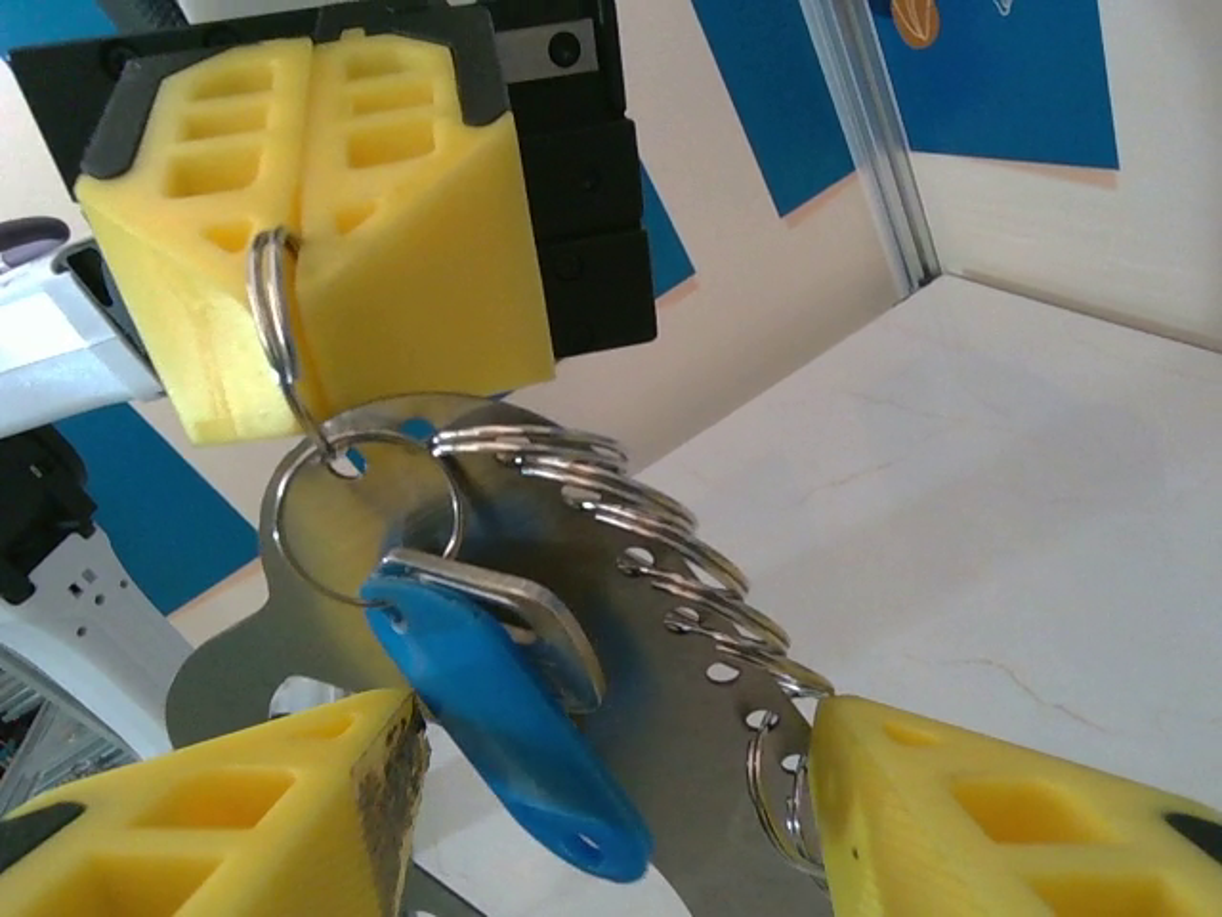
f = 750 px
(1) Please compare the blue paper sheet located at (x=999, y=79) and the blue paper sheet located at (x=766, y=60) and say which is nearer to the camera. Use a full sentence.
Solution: Out of the blue paper sheet located at (x=999, y=79) and the blue paper sheet located at (x=766, y=60), closest to the camera is the blue paper sheet located at (x=999, y=79).
